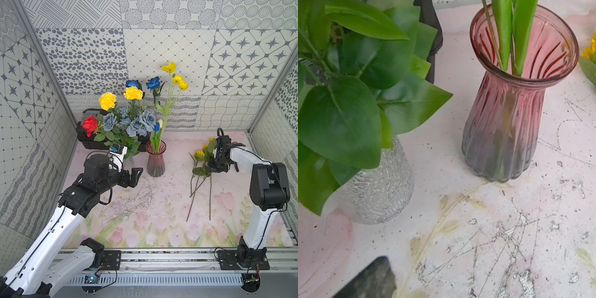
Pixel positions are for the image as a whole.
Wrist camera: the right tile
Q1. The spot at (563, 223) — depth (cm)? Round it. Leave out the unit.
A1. 37

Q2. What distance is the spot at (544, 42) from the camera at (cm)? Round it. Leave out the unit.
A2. 26

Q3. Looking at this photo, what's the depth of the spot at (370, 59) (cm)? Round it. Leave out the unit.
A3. 20

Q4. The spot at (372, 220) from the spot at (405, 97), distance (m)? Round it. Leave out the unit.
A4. 0.20

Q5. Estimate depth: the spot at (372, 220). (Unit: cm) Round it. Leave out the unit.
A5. 37

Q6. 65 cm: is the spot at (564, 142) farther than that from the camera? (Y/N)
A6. N

